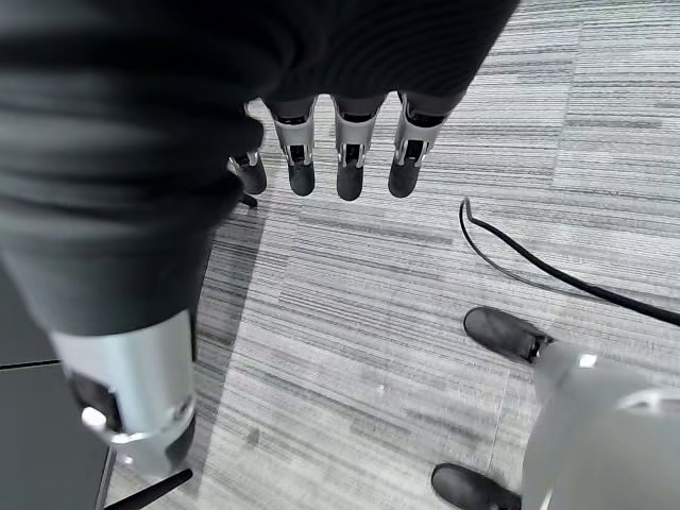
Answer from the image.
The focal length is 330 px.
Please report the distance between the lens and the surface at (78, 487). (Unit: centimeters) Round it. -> I'd say 51 cm.
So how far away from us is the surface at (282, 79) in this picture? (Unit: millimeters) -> I'd say 75 mm.
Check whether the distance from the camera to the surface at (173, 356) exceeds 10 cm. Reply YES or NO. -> NO
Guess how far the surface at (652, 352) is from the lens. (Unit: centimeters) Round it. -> The camera is 48 cm from the surface at (652, 352).
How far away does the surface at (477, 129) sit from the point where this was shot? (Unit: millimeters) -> Close to 610 mm.
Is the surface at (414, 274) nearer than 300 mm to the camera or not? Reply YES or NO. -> NO
